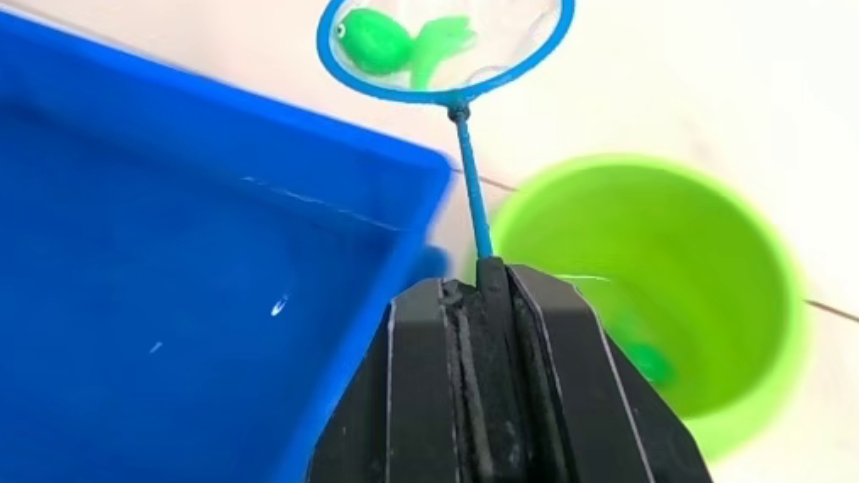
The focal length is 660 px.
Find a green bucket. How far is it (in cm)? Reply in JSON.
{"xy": [663, 288], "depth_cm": 27.7}
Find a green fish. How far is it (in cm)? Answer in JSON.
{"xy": [385, 43], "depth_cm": 19.1}
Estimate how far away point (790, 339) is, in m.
0.22
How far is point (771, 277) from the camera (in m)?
0.23
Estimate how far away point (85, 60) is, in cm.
31.6
